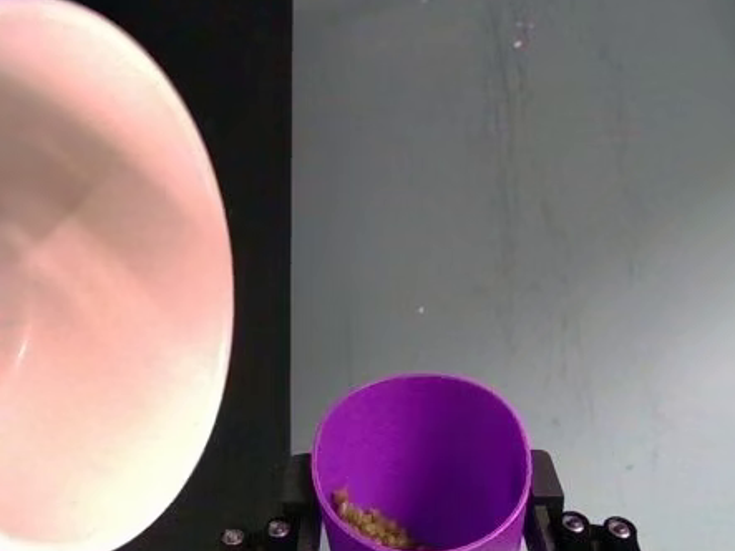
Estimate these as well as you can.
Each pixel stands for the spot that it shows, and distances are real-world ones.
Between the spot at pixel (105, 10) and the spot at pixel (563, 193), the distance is 0.56 m.
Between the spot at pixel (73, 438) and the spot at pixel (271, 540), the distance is 0.08 m.
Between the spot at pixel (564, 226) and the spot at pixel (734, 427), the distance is 0.26 m.
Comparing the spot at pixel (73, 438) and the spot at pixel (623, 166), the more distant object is the spot at pixel (623, 166).
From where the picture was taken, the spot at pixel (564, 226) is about 0.73 m away.
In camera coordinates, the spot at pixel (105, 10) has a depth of 0.29 m.
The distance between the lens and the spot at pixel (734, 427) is 0.65 m.
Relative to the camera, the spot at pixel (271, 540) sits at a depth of 0.14 m.
